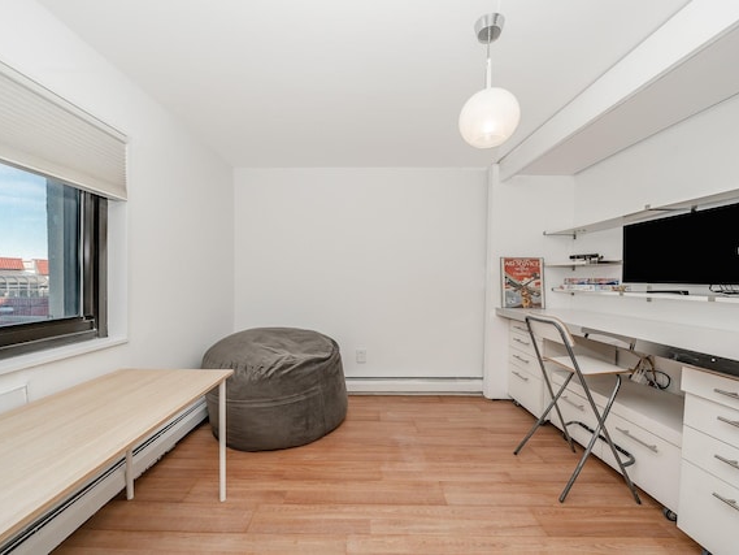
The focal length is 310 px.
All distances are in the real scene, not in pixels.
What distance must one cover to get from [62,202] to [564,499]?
3081 mm

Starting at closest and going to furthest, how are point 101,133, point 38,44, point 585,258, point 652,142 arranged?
point 38,44, point 101,133, point 652,142, point 585,258

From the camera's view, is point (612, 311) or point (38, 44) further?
point (612, 311)

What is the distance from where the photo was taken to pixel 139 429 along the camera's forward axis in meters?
1.10

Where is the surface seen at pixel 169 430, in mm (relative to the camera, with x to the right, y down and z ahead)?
(-1323, 1025, 2182)

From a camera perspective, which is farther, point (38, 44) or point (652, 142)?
point (652, 142)

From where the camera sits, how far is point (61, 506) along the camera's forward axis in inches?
58.3

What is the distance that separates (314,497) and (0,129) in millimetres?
2125

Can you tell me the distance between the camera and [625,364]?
2.26 meters

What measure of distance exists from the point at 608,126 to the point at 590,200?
964mm

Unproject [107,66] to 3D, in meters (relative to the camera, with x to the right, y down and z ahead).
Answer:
(-1.41, -1.14, 1.78)

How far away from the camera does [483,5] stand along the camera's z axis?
1302mm

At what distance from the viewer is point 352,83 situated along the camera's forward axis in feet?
6.11

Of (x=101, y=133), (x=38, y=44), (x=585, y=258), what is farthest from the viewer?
(x=585, y=258)

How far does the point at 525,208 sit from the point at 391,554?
286 cm

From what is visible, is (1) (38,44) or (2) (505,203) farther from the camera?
(2) (505,203)

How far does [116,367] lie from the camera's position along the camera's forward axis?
6.07 feet

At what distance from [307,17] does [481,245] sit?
7.98 feet

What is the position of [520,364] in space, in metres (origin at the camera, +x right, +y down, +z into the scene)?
(1.38, 0.79, 2.75)

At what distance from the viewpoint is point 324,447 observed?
2185 millimetres

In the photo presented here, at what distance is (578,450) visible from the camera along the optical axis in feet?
6.72

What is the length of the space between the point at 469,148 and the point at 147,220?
8.15 feet

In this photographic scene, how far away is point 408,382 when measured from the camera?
3.18 metres
